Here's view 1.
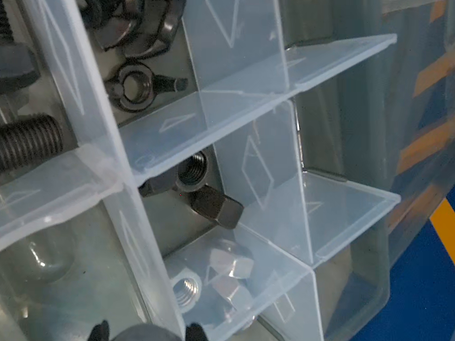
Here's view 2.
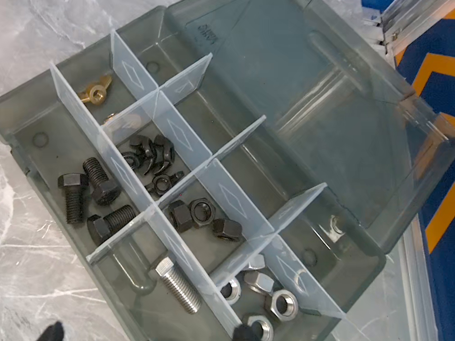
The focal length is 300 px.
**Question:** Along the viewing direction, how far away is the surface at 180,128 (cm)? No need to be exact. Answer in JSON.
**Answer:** {"answer_cm": 27}

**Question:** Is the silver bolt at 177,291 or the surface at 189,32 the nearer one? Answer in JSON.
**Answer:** {"answer": "silver bolt at 177,291"}

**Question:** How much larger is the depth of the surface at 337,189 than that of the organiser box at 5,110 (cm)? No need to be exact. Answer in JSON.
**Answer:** {"answer_cm": 13}

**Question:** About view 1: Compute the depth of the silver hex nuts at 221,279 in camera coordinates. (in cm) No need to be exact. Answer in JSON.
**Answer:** {"answer_cm": 16}

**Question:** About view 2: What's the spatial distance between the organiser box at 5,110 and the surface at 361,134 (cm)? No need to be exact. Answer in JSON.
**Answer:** {"answer_cm": 37}

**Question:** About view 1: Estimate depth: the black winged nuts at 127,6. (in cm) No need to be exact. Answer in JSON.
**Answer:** {"answer_cm": 11}

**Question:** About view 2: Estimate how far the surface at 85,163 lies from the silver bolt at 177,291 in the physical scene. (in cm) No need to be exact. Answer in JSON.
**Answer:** {"answer_cm": 13}

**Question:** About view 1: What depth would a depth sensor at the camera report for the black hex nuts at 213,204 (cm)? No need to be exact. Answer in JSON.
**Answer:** {"answer_cm": 15}

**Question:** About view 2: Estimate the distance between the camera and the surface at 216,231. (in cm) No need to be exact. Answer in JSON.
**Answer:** {"answer_cm": 27}

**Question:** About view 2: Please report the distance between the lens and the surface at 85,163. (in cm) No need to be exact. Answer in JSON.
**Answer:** {"answer_cm": 25}

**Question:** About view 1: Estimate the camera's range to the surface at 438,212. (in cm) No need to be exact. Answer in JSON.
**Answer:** {"answer_cm": 35}

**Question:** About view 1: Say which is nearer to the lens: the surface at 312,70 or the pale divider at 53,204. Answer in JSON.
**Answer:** {"answer": "pale divider at 53,204"}

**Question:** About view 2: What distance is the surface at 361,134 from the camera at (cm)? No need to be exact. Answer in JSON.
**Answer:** {"answer_cm": 39}

